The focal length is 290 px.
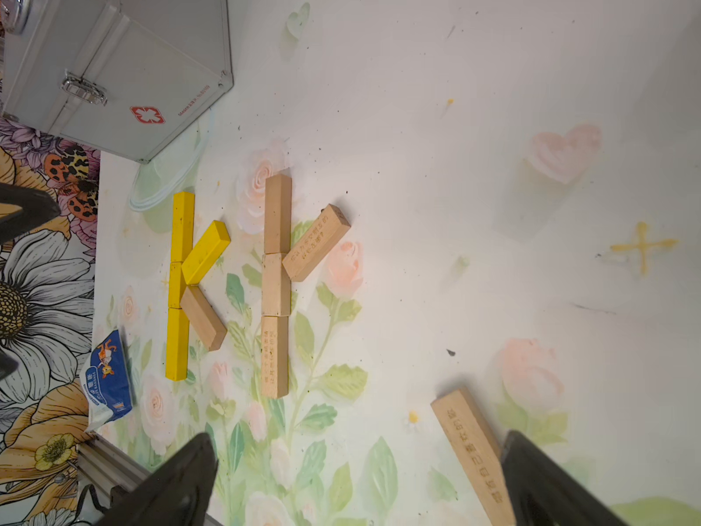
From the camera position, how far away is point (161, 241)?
0.47 metres

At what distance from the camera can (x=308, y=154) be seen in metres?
0.31

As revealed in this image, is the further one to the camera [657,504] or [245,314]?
[245,314]

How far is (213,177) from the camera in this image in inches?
15.81

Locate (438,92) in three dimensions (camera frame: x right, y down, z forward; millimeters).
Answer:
(69, -122, 232)

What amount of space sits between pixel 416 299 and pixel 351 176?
4.75 inches

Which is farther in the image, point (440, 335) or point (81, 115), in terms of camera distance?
point (81, 115)

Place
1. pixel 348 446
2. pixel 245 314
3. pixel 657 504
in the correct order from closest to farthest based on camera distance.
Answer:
pixel 657 504 → pixel 348 446 → pixel 245 314

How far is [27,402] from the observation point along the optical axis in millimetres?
585

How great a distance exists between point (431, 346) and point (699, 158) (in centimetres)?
17.5

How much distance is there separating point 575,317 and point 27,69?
0.56 metres

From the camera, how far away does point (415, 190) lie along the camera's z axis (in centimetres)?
23.6

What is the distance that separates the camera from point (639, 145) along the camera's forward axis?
163mm

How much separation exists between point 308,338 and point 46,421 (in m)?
0.70

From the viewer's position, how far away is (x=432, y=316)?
220mm

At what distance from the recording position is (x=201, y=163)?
419 mm

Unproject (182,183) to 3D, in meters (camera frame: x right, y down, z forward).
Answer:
(-0.249, -0.109, 0.448)
